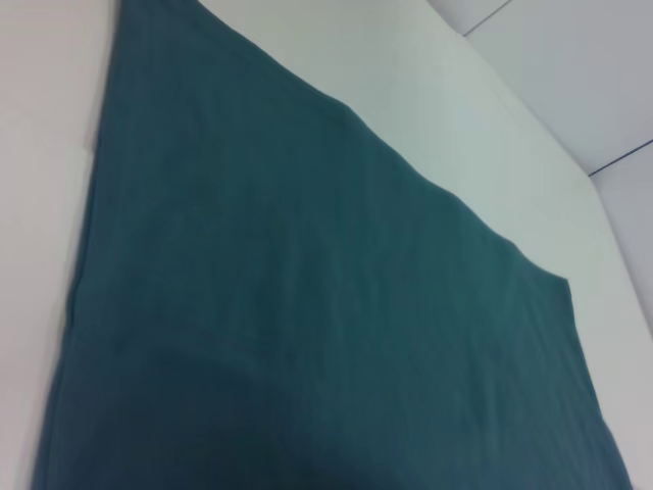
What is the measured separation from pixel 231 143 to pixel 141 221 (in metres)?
0.094

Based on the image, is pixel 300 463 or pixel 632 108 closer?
pixel 300 463

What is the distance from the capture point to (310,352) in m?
0.318

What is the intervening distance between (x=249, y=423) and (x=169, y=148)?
13.9 cm

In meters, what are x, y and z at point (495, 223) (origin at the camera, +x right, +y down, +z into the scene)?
(0.174, -0.026, 0.616)

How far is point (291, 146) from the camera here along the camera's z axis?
39.4cm

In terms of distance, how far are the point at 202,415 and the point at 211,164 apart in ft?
0.448

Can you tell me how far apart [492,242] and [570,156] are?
0.514 meters

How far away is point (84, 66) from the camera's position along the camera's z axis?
0.976ft

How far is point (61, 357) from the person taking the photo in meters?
0.221

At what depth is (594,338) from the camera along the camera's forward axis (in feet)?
2.222

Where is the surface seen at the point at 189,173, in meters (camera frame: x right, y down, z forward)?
(-0.065, -0.038, 0.312)

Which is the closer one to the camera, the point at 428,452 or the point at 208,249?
the point at 208,249

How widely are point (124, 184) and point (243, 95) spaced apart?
0.418 ft

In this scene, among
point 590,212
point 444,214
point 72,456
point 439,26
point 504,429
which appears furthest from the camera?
point 590,212

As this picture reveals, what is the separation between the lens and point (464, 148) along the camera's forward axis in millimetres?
650

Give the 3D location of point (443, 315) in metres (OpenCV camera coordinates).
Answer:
(0.088, 0.048, 0.443)

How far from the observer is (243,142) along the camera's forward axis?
35.8 cm

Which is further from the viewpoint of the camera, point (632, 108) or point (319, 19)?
point (632, 108)

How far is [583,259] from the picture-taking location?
0.789 m

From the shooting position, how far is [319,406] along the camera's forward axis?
0.998 ft

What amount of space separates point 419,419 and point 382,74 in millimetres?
336

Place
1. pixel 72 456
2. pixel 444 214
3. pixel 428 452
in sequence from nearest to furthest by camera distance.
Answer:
pixel 72 456
pixel 428 452
pixel 444 214
